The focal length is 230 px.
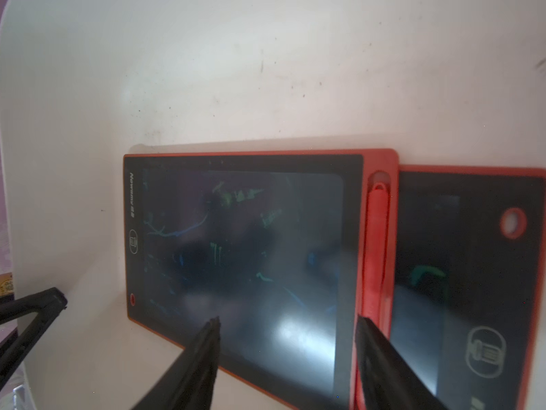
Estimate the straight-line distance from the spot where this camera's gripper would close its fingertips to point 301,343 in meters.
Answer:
0.05

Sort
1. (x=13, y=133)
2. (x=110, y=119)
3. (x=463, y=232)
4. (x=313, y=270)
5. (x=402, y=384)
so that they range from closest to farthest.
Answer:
(x=402, y=384), (x=463, y=232), (x=313, y=270), (x=13, y=133), (x=110, y=119)

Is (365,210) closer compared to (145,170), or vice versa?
(365,210)

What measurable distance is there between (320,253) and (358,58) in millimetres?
96

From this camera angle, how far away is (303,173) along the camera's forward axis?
12.6cm

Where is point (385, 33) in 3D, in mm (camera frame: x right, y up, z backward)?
(53, 75, -103)

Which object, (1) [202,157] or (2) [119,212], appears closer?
(1) [202,157]

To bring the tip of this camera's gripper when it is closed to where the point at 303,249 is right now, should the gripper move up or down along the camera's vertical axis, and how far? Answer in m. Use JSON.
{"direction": "up", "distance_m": 0.025}

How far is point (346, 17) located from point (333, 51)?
1.5 cm

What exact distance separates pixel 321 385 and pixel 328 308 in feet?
0.15

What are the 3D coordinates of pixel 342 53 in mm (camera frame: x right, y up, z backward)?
(36, 73, -115)

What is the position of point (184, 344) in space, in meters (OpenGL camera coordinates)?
(-0.072, -0.107, -0.195)

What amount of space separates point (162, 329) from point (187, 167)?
0.441 feet

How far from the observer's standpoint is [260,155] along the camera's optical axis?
139 millimetres

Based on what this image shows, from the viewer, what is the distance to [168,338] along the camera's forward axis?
0.20 meters

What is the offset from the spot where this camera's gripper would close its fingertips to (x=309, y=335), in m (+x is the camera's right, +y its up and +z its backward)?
(0.015, -0.022, -0.039)

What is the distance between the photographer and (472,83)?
91 millimetres

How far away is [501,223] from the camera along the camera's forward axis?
0.09m

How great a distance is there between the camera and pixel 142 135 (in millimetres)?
208

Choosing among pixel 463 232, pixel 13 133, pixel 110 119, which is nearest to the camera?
pixel 463 232

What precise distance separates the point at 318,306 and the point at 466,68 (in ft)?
0.42

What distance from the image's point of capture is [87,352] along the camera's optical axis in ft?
0.67

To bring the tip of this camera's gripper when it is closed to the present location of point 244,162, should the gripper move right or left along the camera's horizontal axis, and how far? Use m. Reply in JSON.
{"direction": "left", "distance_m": 0.024}

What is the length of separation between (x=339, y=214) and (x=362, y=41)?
80 mm

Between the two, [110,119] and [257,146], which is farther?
[110,119]

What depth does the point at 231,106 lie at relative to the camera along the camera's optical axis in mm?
156

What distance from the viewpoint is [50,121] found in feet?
0.57
